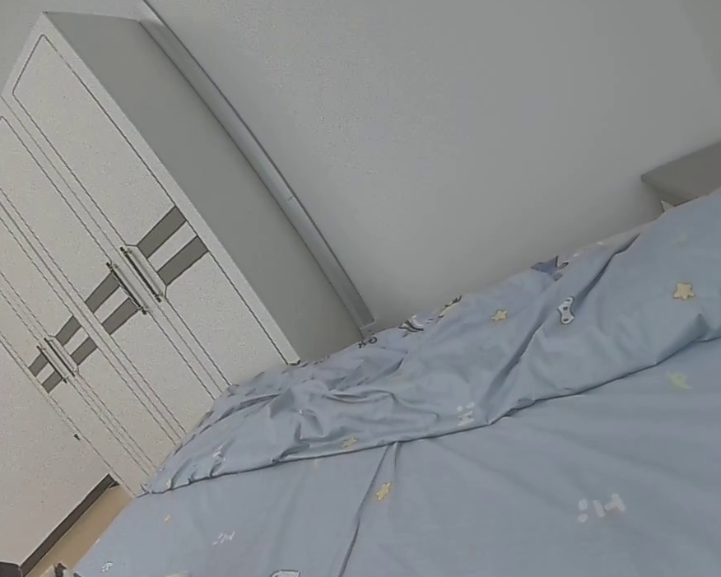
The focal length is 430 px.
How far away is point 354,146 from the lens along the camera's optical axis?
65.09 inches

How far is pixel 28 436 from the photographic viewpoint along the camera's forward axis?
2.687 metres

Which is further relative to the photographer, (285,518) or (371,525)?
(285,518)

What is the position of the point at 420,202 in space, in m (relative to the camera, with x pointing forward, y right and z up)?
(1.669, 0.226, 0.318)

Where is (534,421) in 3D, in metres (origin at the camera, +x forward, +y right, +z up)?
(0.584, 0.251, -0.171)

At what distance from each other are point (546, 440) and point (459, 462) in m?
0.123

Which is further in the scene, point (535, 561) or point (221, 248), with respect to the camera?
point (221, 248)

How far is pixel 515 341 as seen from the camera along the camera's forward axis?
0.710 meters

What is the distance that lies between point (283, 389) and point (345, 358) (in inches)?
7.40

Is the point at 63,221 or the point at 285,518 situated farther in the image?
the point at 63,221

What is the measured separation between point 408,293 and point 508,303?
3.176 ft

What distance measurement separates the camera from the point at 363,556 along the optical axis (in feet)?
1.568

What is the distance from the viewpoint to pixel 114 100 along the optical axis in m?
1.229

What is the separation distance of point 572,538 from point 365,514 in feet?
0.959

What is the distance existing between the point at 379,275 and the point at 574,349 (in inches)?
48.02

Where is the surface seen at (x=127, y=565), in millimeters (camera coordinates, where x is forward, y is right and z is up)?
(704, -502, -597)

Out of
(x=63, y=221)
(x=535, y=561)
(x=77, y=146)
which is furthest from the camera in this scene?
(x=63, y=221)

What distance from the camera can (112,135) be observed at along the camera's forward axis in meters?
1.271

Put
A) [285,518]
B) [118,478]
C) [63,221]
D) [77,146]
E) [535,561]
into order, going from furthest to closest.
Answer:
[118,478], [63,221], [77,146], [285,518], [535,561]

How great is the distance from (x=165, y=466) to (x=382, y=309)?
1.092 meters

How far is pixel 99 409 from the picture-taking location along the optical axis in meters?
1.805

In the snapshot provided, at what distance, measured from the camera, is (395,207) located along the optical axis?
1699 millimetres

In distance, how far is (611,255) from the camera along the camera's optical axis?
78.1 cm
